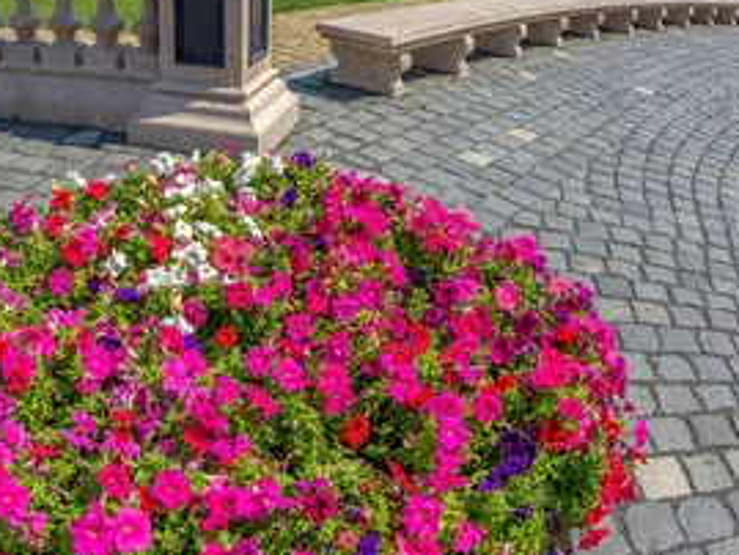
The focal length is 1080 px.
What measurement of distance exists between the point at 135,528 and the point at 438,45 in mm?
8169

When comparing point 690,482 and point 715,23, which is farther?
point 715,23

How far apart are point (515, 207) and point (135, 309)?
153 inches

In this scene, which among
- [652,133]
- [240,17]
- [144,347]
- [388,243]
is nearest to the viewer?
[144,347]

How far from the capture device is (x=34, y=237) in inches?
180

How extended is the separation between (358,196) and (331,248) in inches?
21.0

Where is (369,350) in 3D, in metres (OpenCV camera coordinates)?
(-0.01, 0.26, 3.90)

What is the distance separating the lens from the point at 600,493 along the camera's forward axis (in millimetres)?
3777

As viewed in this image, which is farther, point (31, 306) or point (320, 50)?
point (320, 50)

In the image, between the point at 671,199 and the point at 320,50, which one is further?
the point at 320,50

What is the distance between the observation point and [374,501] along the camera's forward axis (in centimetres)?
333

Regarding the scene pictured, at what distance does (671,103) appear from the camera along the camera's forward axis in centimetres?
1152

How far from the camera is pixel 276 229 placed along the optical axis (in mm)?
4779

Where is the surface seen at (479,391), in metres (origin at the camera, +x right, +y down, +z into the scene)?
(0.37, 0.39, 3.84)

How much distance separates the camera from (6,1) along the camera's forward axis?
14.7 meters

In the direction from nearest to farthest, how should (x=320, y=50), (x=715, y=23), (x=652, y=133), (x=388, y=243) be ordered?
(x=388, y=243), (x=652, y=133), (x=320, y=50), (x=715, y=23)

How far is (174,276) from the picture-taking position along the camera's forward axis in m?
4.23

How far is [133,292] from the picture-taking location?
4184mm

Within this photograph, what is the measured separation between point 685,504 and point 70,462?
2946 millimetres

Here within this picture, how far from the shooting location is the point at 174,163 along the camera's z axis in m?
5.31

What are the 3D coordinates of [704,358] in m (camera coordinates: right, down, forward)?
(1.81, 0.43, 6.27)

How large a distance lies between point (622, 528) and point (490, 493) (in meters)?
1.59

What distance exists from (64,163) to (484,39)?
5.98m
